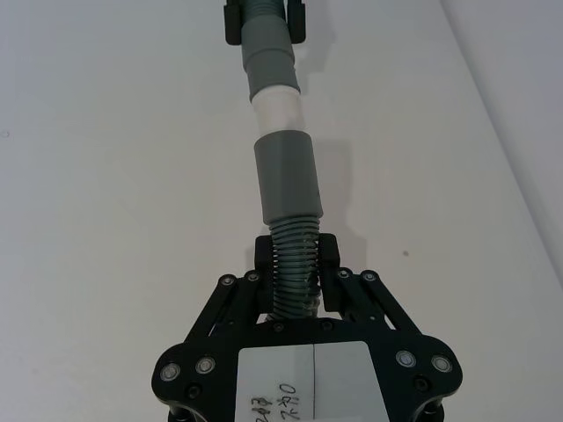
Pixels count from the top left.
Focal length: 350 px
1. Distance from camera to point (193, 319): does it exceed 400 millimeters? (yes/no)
No
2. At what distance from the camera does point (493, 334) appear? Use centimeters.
22.9 centimeters
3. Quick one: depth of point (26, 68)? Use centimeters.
24.5 centimeters
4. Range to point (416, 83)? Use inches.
11.4 inches
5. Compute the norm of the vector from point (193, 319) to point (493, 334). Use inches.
7.7 inches
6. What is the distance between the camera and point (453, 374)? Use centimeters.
10.2 centimeters
